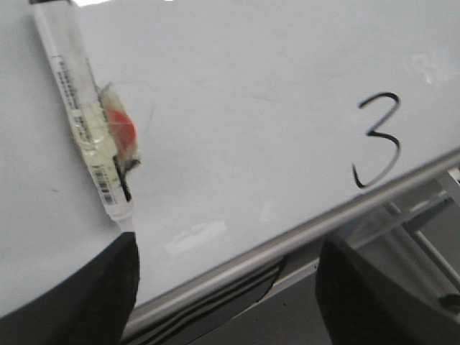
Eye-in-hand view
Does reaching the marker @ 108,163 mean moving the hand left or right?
Left.

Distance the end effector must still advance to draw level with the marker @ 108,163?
Approx. 0.065 m.

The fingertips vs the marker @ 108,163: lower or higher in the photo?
Lower.

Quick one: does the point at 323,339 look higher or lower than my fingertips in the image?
Lower.

